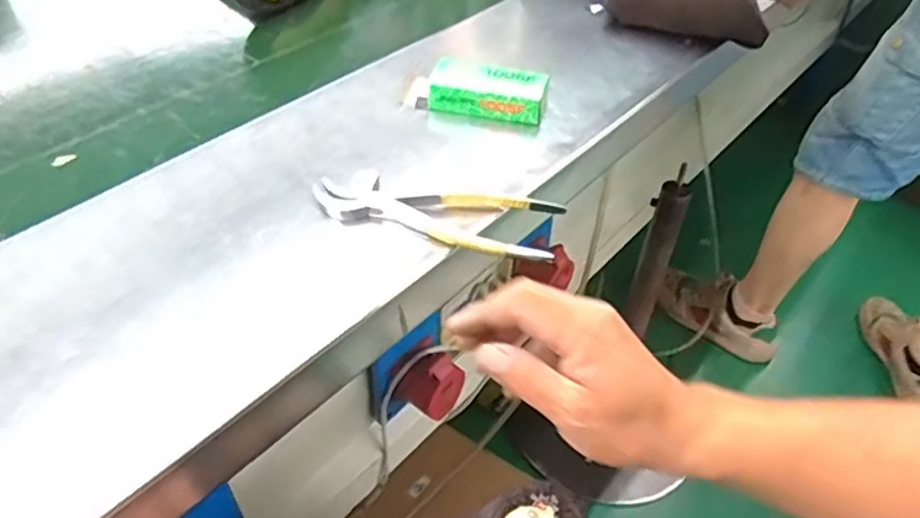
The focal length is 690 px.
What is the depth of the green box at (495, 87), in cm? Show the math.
Endpoints: (429, 82), (544, 101)
Physical size ≈ 11.0 cm
Size in pixels = √((544 − 429)² + (101 − 82)²) = 117 px
Depth = focal length × physical size ÷ size in pixels = 690 × 11.0 ÷ 117 = 64.9 cm
